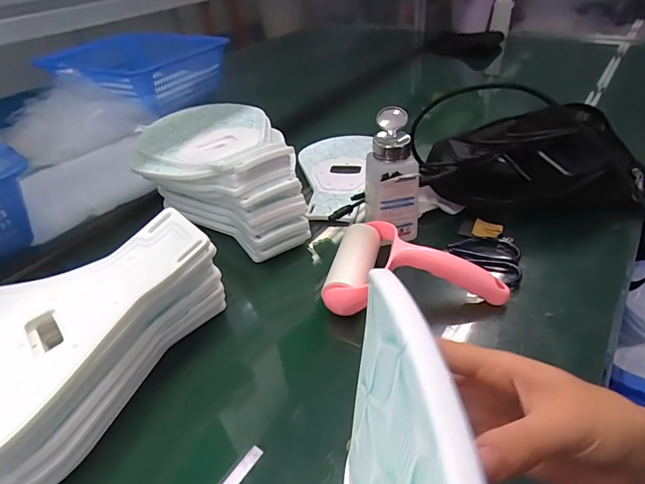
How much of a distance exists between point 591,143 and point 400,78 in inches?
34.41

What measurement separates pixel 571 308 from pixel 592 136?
22.6cm

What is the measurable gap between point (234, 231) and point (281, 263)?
0.073 meters

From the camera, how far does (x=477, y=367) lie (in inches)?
8.25

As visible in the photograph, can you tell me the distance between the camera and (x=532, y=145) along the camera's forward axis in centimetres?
47.9

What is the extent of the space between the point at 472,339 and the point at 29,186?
0.721 meters

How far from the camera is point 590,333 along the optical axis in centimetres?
37.0

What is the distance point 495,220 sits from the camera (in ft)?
1.614

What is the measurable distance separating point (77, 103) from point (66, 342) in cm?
62.4

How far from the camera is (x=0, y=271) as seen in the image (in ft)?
1.717

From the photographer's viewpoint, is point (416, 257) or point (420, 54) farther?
point (420, 54)

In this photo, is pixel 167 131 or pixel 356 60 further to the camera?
pixel 356 60

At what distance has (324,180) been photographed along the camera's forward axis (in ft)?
1.989

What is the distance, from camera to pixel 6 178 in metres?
0.479

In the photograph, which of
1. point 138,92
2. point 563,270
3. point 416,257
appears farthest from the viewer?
point 138,92

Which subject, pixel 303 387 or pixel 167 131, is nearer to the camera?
pixel 167 131

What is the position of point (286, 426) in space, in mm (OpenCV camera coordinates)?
(-98, 509, 1106)

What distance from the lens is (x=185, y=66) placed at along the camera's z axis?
0.968 m

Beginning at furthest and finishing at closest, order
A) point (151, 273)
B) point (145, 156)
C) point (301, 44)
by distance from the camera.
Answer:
point (301, 44)
point (145, 156)
point (151, 273)

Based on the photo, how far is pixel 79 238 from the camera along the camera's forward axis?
0.576 metres

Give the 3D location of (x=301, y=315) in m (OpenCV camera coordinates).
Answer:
(-0.029, 0.102, 0.557)

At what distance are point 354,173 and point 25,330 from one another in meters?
0.458

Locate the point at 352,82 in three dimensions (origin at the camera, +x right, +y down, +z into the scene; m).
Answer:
(0.097, -0.518, 1.301)
